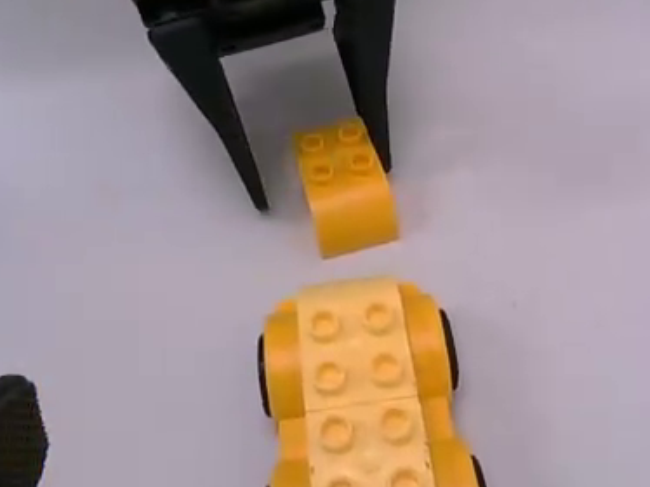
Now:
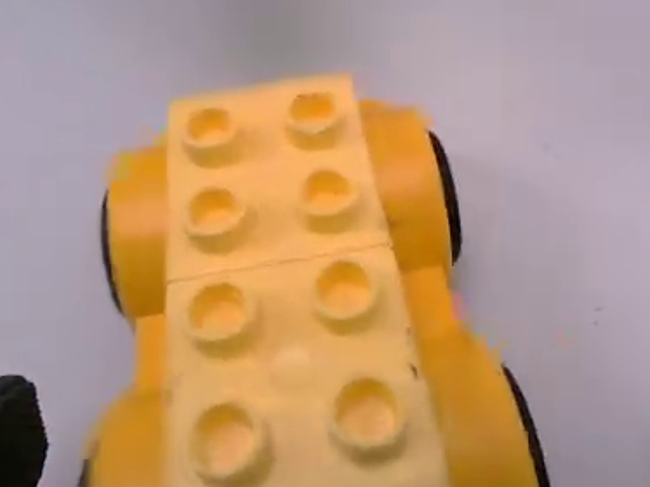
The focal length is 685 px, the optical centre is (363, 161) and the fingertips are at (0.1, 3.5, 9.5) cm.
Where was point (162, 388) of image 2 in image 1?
[305, 468]
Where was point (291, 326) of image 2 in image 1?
[369, 440]
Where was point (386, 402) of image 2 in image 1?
[414, 480]
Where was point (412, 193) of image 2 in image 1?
[430, 357]
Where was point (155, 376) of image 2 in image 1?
[298, 459]
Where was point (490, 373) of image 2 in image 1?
[465, 462]
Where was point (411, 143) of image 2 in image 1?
[429, 322]
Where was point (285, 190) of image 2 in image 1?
[365, 363]
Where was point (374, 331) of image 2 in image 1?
[409, 444]
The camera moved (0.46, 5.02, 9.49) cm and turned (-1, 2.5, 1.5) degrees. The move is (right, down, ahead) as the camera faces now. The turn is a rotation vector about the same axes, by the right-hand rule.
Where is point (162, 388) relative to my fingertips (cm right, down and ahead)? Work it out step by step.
Match in image 1: (305, 468)
Lens distortion: small
With the camera's turn undone = (305, 468) rotated by (1, -2.5, -1.5) degrees = (283, 457)
Parallax in x = 283 − 162 = 121 px
Pixels from centre = 283 − 363 = -80 px
Depth = (focal length × move right − pixels from centre × move ahead) / parallax = (685 × 0.46 − (-80) × 9.49) / 121 = (315.1 − (-759.2)) / 121 = 1074.3 / 121 = 8.9 cm
Right of the camera = (x − centre x) × depth / focal length = (162 − 363) × 8.9 / 685 = -2.6 cm
Down from the camera = (y − centre y) × depth / focal length = (388 − 161) × 8.9 / 685 = 2.9 cm
Offset = (right, down, depth) − fingertips = (-2.6, 2.9, 8.9) − (0.1, 3.5, 9.5) = (-2.7, -0.6, -0.6) cm
Would the fingertips close on that exact spot? maybe
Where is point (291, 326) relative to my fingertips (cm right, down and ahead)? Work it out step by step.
Match in image 1: (369, 440)
Lens distortion: small
With the camera's turn undone = (369, 440) rotated by (1, -2.5, -1.5) degrees = (346, 426)
Parallax in y = 426 − 326 = 100 px
Pixels from centre = 426 − 161 = 265 px
Depth = (focal length × move down − pixels from centre × move ahead) / parallax = (685 × 5.02 − 265 × 9.49) / 100 = (3438.7 − 2514.85) / 100 = 923.85 / 100 = 9.2 cm
Right of the camera = (x − centre x) × depth / focal length = (291 − 363) × 9.2 / 685 = -1.0 cm
Down from the camera = (y − centre y) × depth / focal length = (326 − 161) × 9.2 / 685 = 2.2 cm
Offset = (right, down, depth) − fingertips = (-1.0, 2.2, 9.2) − (0.1, 3.5, 9.5) = (-1.1, -1.3, -0.3) cm
Would the fingertips close on that exact spot? maybe
